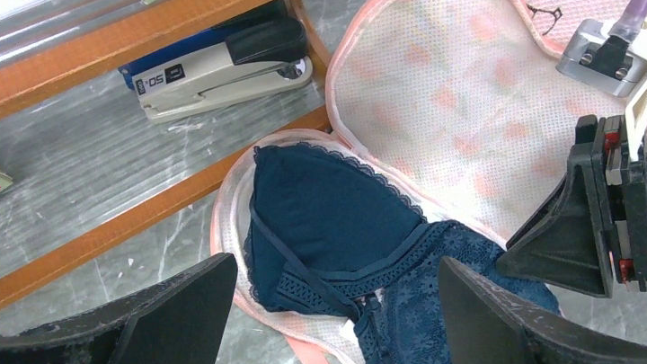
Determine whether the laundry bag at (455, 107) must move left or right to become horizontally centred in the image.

Left

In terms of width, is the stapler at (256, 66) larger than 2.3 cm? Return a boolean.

True

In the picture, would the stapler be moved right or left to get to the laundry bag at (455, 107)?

Right

